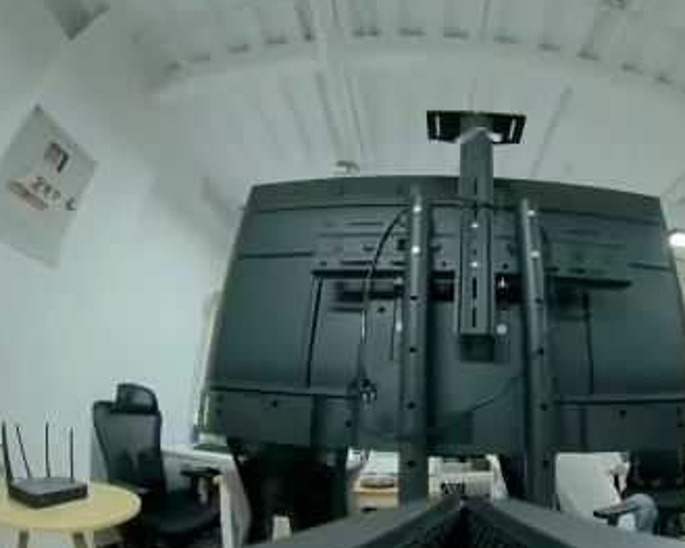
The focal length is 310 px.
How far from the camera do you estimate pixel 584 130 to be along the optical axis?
166.8 cm

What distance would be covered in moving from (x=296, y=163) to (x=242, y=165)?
1.532ft

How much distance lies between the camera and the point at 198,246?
2.748 meters

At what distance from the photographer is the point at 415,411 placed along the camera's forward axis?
0.437 meters

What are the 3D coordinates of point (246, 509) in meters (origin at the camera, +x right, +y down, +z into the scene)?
(-0.448, 0.886, 1.086)

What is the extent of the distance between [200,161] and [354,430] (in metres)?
2.769

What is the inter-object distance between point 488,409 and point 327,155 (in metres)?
2.355

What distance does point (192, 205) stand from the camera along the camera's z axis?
2680 mm

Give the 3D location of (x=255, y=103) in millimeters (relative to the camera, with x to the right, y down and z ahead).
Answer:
(-622, -1131, 2163)

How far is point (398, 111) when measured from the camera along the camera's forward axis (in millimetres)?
2025

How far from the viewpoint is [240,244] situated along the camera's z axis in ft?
2.898

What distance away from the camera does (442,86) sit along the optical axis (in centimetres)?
177.8

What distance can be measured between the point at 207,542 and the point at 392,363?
2349 millimetres

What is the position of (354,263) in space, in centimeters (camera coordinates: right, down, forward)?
(2.4, -2.1, 64.2)

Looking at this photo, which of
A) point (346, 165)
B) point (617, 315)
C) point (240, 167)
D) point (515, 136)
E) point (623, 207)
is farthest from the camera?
point (240, 167)

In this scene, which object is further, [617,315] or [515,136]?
[515,136]

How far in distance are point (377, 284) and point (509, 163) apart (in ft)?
6.740

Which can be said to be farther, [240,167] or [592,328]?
[240,167]

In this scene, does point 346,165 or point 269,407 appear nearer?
point 269,407

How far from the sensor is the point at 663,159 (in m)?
1.544

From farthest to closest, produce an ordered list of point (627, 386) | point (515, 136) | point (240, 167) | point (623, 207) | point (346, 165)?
point (240, 167) > point (346, 165) > point (515, 136) > point (623, 207) > point (627, 386)

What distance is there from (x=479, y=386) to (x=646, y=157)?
8.060 ft

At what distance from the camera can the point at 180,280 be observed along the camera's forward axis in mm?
2485
